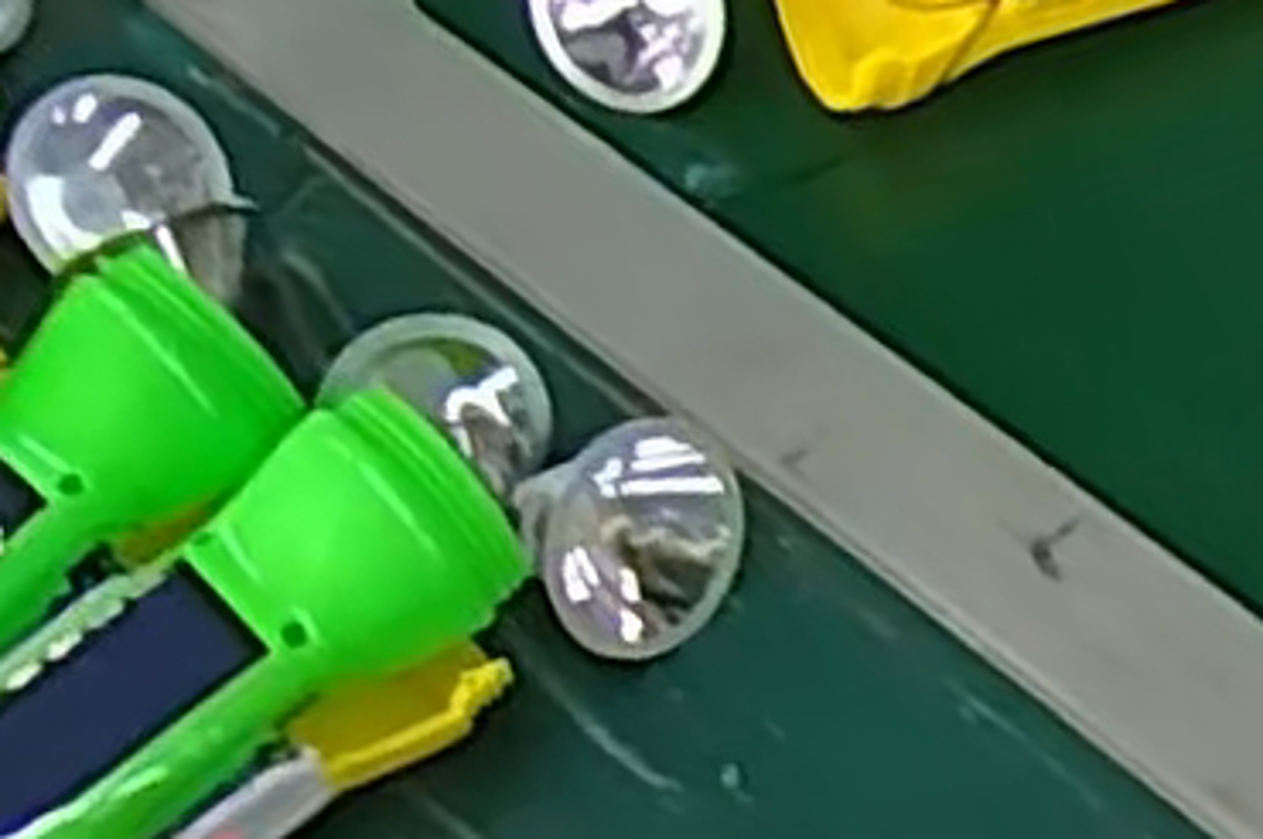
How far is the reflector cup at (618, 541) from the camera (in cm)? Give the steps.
Opposite edges: (636, 418), (634, 665)
True size ≈ 4.6 cm
Size in pixels = √((636 - 634)² + (665 - 418)²) = 247 px
Focal length ≈ 2300 px
Distance = focal length · true size / size in pixels = 2300 · 4.6 / 247 = 42.8 cm
